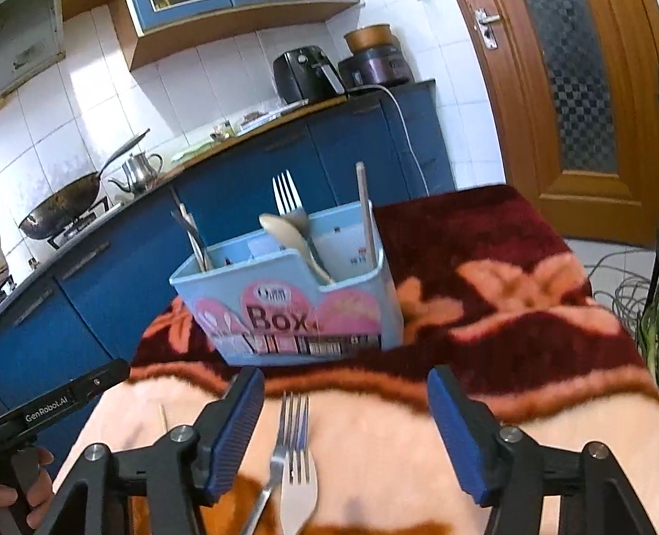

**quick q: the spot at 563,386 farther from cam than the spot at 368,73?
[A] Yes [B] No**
B

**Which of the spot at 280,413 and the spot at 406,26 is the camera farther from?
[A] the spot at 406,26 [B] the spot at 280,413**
A

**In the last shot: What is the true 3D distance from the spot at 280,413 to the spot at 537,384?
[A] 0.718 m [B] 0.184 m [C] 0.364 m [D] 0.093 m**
B

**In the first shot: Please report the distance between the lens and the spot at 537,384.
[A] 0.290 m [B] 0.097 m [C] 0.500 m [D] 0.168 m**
D

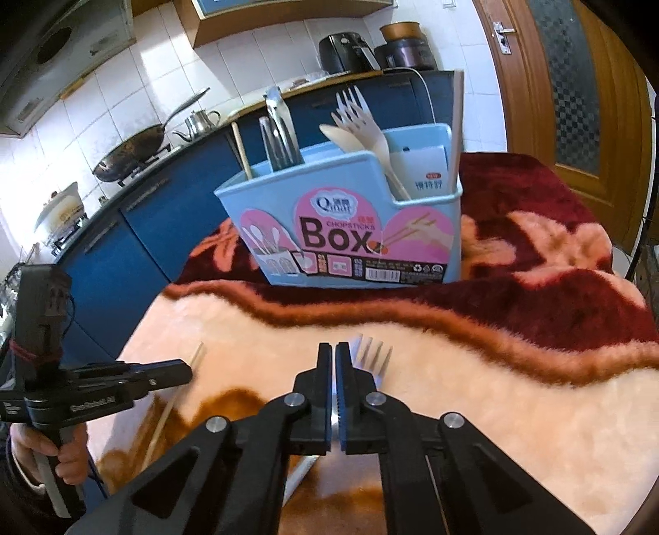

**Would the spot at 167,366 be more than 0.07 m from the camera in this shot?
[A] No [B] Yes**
B

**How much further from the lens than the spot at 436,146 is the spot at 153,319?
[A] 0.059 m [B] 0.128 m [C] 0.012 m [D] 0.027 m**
B

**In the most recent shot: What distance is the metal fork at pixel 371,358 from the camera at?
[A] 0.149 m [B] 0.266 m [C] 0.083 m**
A

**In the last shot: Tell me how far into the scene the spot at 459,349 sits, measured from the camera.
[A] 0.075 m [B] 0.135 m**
B

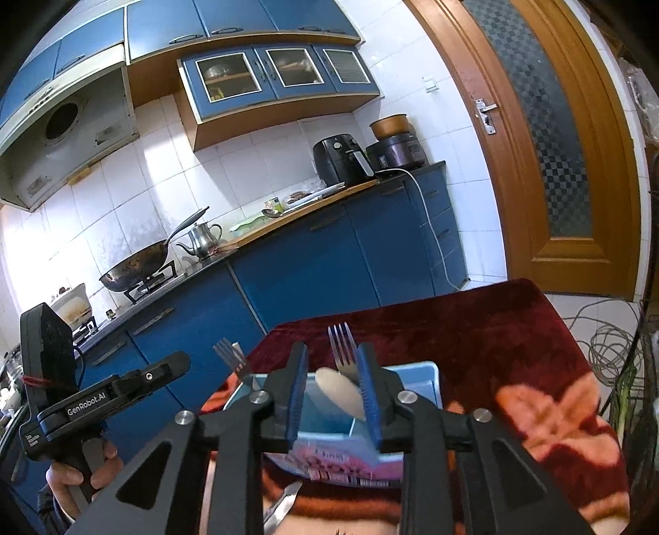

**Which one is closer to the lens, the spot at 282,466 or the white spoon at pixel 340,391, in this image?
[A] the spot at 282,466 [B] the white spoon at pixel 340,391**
B

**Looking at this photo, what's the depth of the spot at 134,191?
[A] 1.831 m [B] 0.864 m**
B

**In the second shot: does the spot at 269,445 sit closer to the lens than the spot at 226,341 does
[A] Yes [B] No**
A

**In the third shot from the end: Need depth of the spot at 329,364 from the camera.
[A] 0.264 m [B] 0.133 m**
A

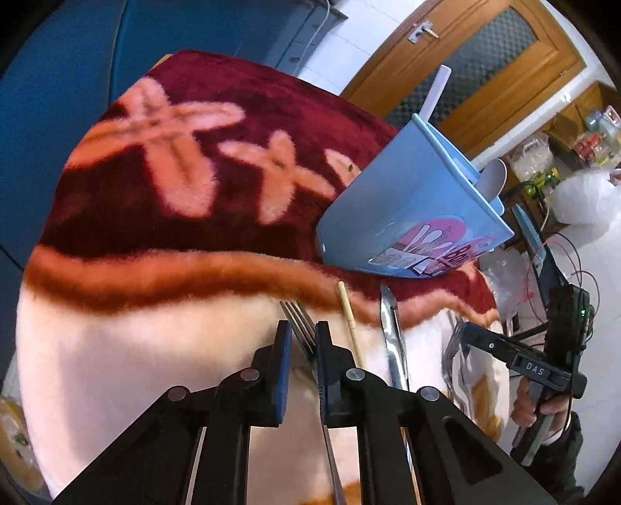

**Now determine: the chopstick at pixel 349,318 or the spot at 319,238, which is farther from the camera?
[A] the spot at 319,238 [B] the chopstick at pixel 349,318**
A

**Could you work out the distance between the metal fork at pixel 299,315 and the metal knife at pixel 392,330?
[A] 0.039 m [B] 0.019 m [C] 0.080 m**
C

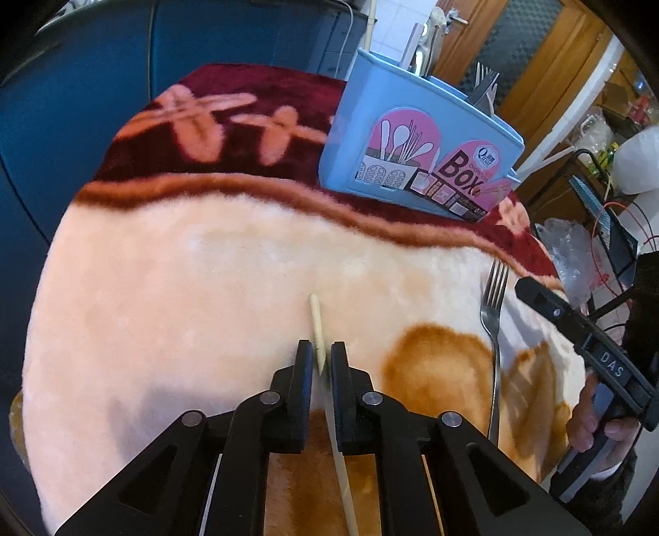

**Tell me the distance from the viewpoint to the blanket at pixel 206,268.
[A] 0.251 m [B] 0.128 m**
B

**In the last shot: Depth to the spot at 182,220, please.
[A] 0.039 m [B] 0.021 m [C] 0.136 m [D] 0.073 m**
C

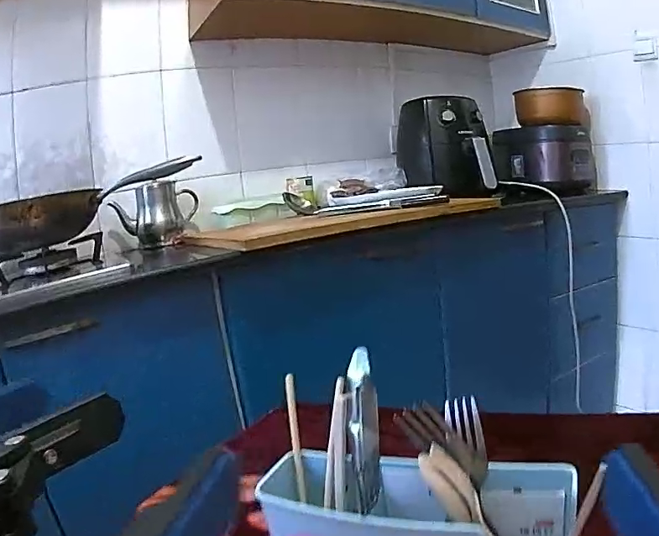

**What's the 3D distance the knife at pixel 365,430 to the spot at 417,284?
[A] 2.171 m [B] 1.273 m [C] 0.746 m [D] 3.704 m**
C

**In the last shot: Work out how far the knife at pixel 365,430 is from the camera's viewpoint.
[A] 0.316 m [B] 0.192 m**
A

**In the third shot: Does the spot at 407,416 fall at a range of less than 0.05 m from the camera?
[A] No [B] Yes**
A

